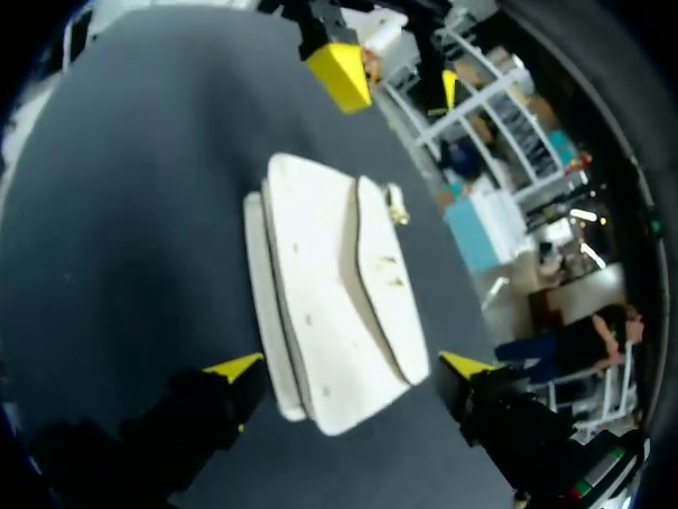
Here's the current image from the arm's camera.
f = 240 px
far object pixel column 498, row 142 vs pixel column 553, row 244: pixel column 553, row 244
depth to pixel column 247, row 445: 13cm
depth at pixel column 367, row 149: 37cm
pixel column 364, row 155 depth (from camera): 36cm
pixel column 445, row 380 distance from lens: 9cm
